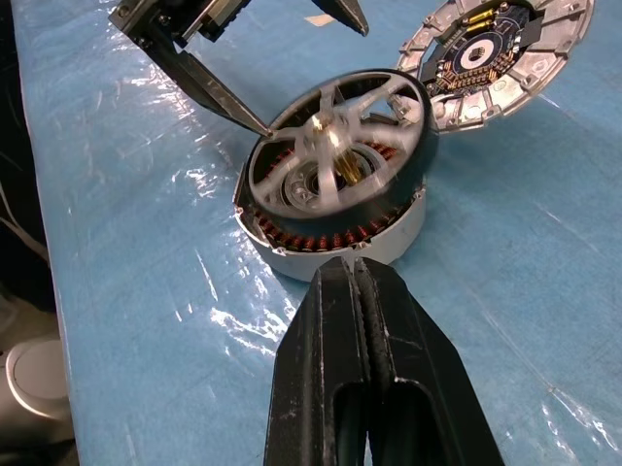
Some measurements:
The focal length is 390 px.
The depth at the spot at pixel column 465, row 44 is 19.2 centimetres.
The depth at the spot at pixel column 264, row 308 is 19.2 centimetres.
The depth at the spot at pixel column 212, row 336 is 19.3 centimetres.
The depth at the spot at pixel column 394, row 280 is 8.1 centimetres.
The depth at the spot at pixel column 139, row 301 is 21.8 centimetres.
The depth at the spot at pixel column 69, row 255 is 25.3 centimetres.
Seen from the camera, the spot at pixel column 224, row 346 lies at a depth of 18.8 centimetres.
